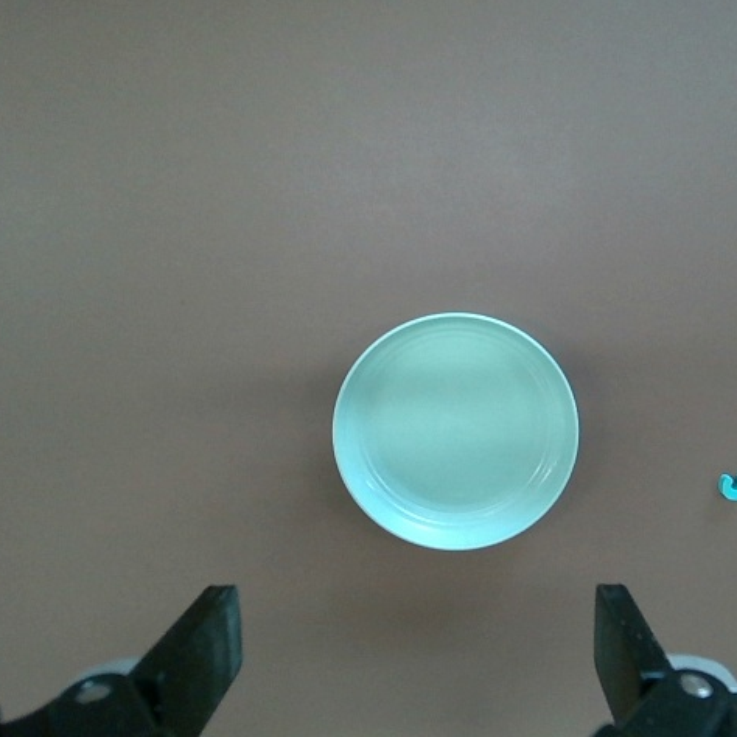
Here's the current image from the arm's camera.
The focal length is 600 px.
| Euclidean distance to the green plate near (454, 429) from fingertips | 34.3 cm. |
